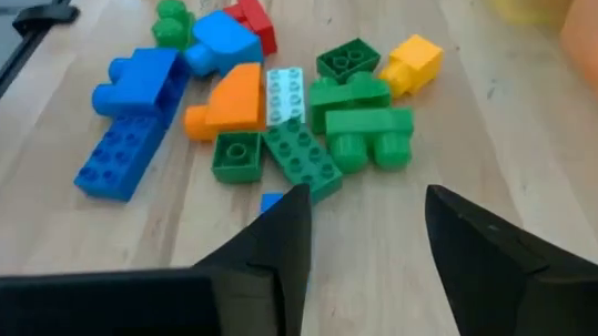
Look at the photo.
Query: will need to grip the small blue brick seen at <110, 174>, how wide is it
Result: 3.7 cm
Query: To grasp the green brick seen at <303, 158>, what opening width is needed?
Result: 3.2 cm
Query: What's the camera's distance to the green brick seen at <303, 158>?
Result: 25.4 cm
Query: Give me the depth of the small blue brick seen at <110, 174>.
Result: 24.4 cm
